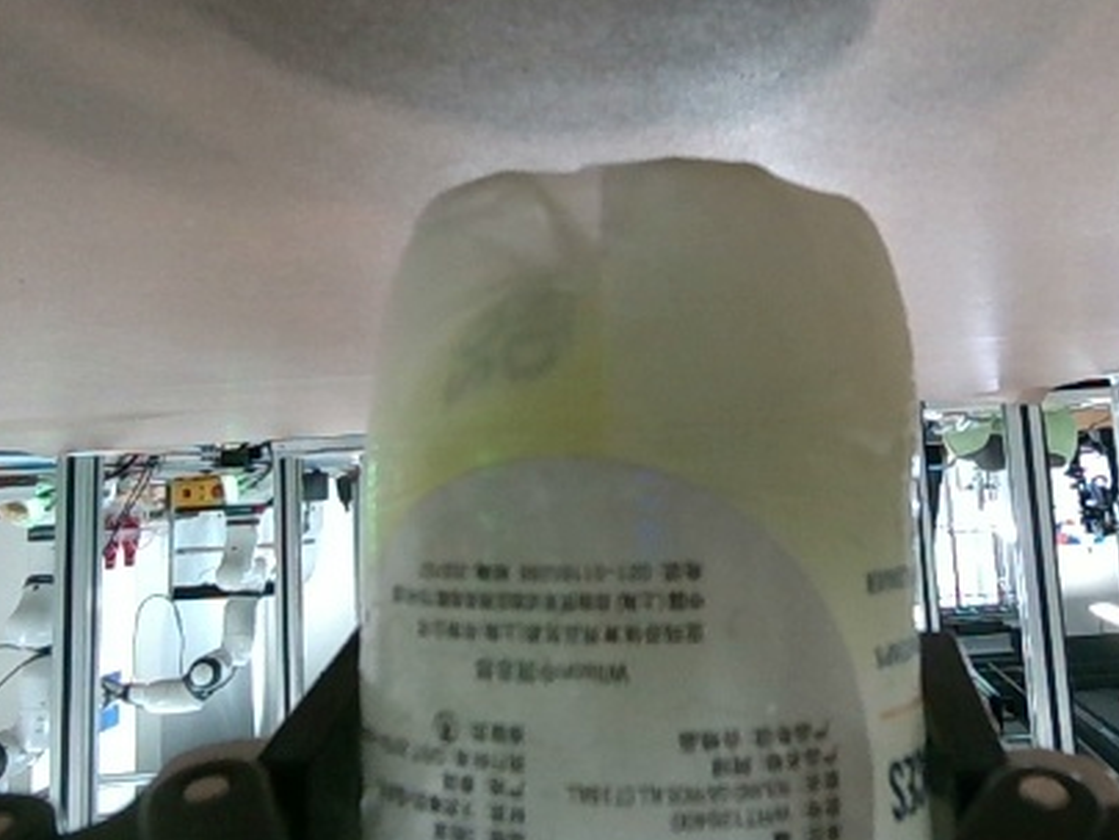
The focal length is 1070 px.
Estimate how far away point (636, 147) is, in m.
0.19
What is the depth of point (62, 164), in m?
0.18
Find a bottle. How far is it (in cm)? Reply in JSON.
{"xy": [642, 661], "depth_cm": 10.6}
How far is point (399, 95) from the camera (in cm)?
15.5
